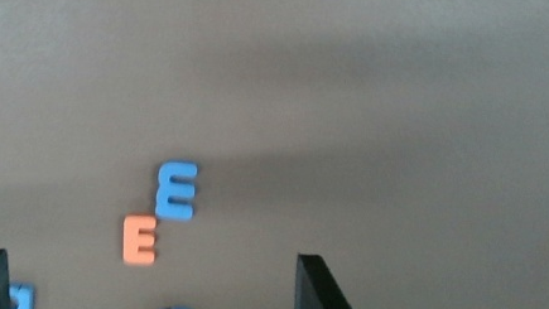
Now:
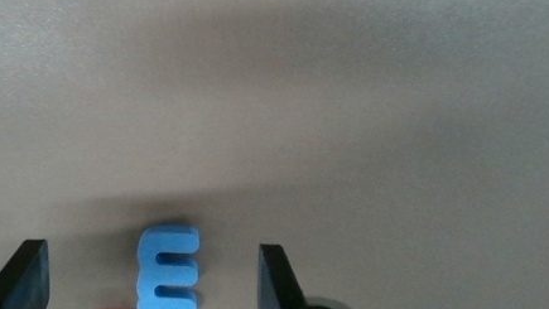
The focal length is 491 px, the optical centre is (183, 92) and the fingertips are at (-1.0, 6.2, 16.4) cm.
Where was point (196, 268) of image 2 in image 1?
[195, 187]
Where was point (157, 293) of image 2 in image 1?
[169, 202]
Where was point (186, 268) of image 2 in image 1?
[188, 187]
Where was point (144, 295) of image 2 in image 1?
[161, 204]
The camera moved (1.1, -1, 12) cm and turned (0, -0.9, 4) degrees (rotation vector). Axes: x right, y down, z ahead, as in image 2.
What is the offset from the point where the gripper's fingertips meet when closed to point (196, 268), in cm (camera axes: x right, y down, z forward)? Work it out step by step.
Match in image 1: (195, 187)
Lens distortion: small
With the camera's turn undone = (195, 187) rotated by (0, 0.9, -4) degrees = (209, 186)
Disparity in y = 186 - 268 = -82 px
Pixels from centre = 186 - 92 = 94 px
Depth = (focal length · move down - pixels from centre · move ahead) / disparity = (491 · (-1) - 94 · 12) / (-82) = (-491 - 1128) / (-82) = -1619 / (-82) = 19.7 cm
Right of the camera = (x - centre x) · depth / focal length = (196 - 183) · 19.7 / 491 = 0.5 cm
Down from the camera = (y - centre y) · depth / focal length = (268 - 92) · 19.7 / 491 = 7.1 cm
Offset = (right, down, depth) - fingertips = (0.5, 7.1, 19.7) - (-1.0, 6.2, 16.4) = (1.5, 0.9, 3.3) cm
Is that point where the fingertips would close? no
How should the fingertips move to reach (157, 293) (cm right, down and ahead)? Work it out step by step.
Match in image 1: (169, 202)
Lens distortion: small
With the camera's turn undone = (169, 202) rotated by (0, 0.9, -4) degrees = (184, 202)
Disparity in y = 202 - 293 = -91 px
Pixels from centre = 202 - 92 = 110 px
Depth = (focal length · move down - pixels from centre · move ahead) / disparity = (491 · (-1) - 110 · 12) / (-91) = (-491 - 1320) / (-91) = -1811 / (-91) = 19.9 cm
Right of the camera = (x - centre x) · depth / focal length = (157 - 183) · 19.9 / 491 = -1.1 cm
Down from the camera = (y - centre y) · depth / focal length = (293 - 92) · 19.9 / 491 = 8.1 cm
Offset = (right, down, depth) - fingertips = (-1.1, 8.1, 19.9) - (-1.0, 6.2, 16.4) = (-0.1, 1.9, 3.5) cm
Is that point where the fingertips would close? no
